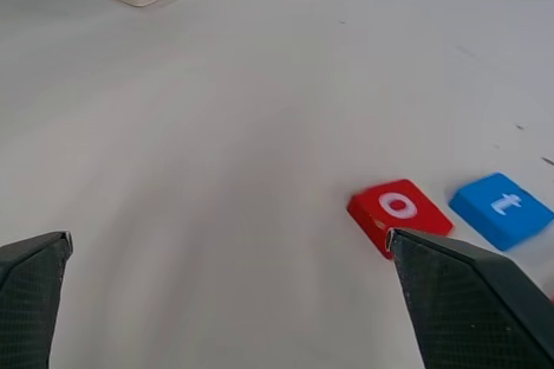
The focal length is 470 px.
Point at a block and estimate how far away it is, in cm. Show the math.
Position in the image: (503, 211)
Edges: (472, 183), (531, 236)
Apparent span = sqrt((531 - 472)**2 + (236 - 183)**2) = 79 px
Physical span ~ 3.2 cm
Depth = focal length * physical span / apparent span = 470 * 3.2 / 79 = 19.0 cm
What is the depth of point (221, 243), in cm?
18.8
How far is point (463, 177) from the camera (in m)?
0.224
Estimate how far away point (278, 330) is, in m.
0.160
